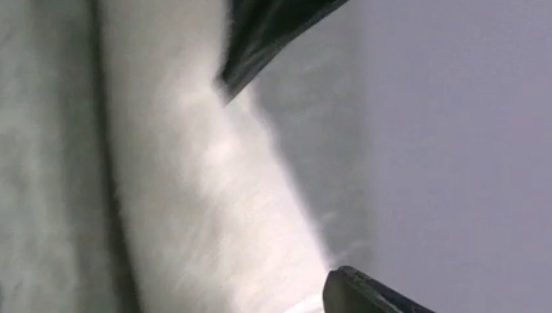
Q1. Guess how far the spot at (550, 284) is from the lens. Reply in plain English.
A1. It's 24.5 inches away.

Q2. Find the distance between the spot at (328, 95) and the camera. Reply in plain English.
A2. I'd estimate 21.0 inches.

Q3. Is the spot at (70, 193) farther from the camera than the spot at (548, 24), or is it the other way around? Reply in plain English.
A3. It would be the spot at (548, 24).

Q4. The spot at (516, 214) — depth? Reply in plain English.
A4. Roughly 24.9 inches.

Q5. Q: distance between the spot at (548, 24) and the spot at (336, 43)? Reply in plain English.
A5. Estimated: 8.7 inches.

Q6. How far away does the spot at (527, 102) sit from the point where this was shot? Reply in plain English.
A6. Close to 24.9 inches.

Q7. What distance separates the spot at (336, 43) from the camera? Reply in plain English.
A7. 22.7 inches from the camera.

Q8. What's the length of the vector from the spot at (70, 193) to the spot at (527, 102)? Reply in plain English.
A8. Around 22.0 inches, point to point.

